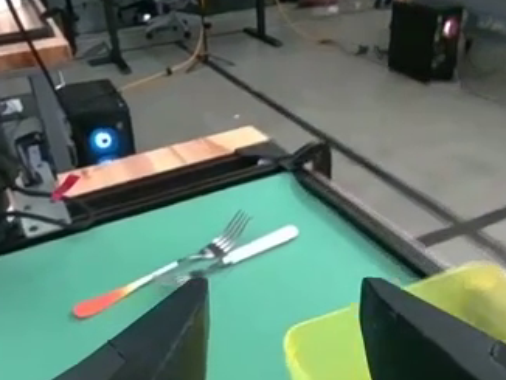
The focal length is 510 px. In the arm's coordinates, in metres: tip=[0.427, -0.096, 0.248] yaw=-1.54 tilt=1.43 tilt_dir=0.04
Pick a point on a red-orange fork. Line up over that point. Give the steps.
Red-orange fork: pixel (106, 300)
Where the gripper would land: below the image
Offset right in the image: about -0.169 m
Offset up in the image: about 0.302 m
Image right, in the arm's axes = (cos(yaw), sin(yaw)) = (cos(-1.54), sin(-1.54)) = (0.031, -1.000)
Image up, in the arm's axes = (-sin(yaw), cos(yaw)) = (1.000, 0.031)
Move = offset right * image right + offset up * image up = -0.169 * (0.031, -1.000) + 0.302 * (1.000, 0.031) = (0.297, 0.178) m
Goal = tip + move = (0.427, -0.096) + (0.297, 0.178) = (0.724, 0.082) m
Distance to move = sqrt(0.297^2 + 0.178^2) = 0.346 m
Lined up before moving (within 0.02 m)? 0.346 >= 0.02, so no
